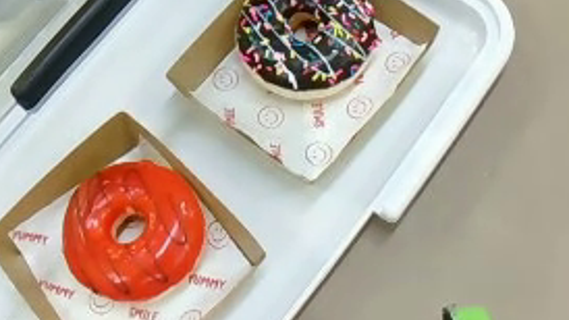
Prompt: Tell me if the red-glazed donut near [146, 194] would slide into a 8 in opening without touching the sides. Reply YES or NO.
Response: YES.

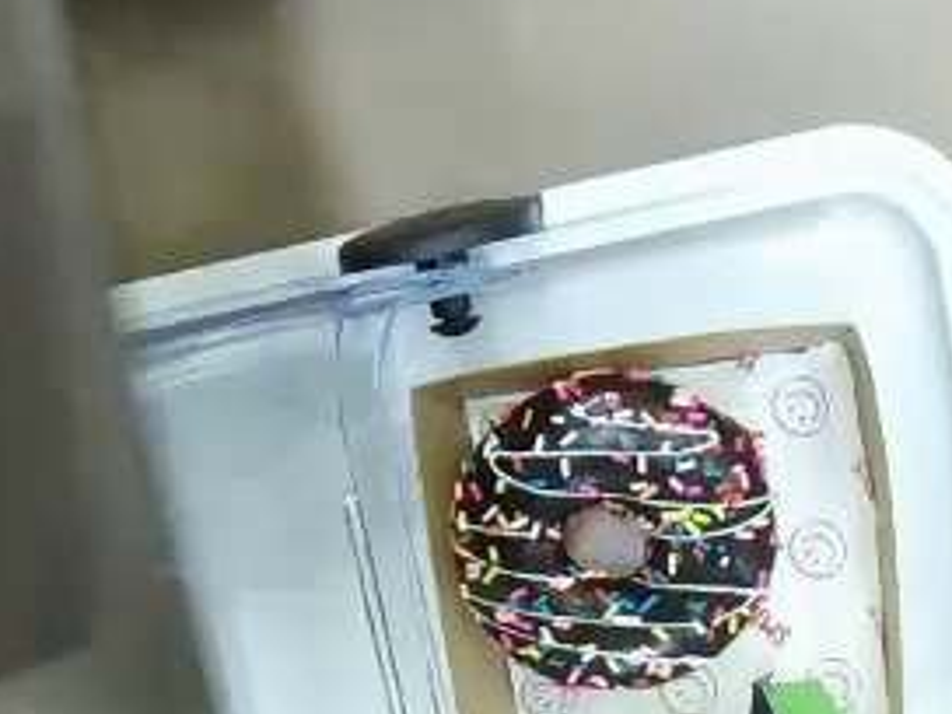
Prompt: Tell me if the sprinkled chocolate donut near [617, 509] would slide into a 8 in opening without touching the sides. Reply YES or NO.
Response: YES.

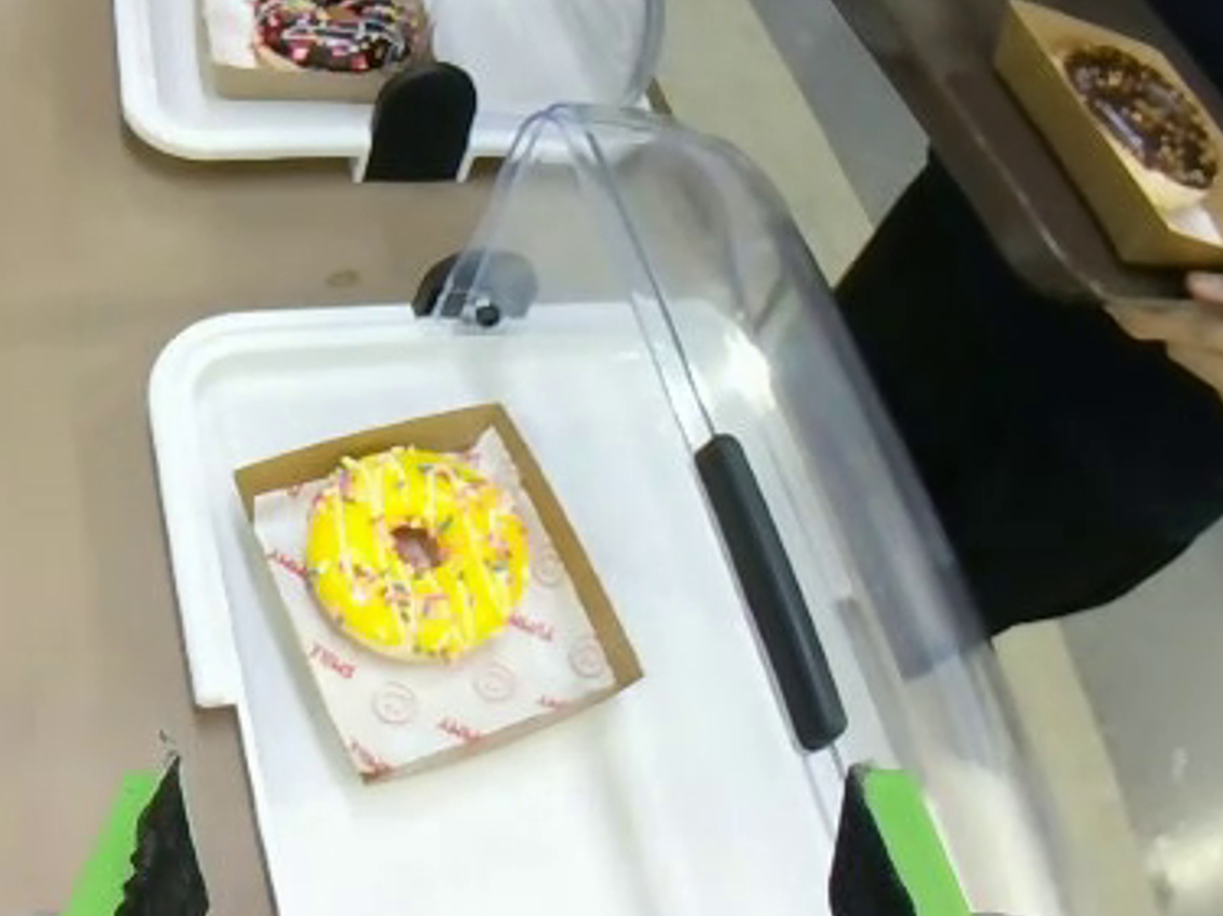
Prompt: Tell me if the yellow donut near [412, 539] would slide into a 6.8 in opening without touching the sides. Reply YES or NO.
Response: YES.

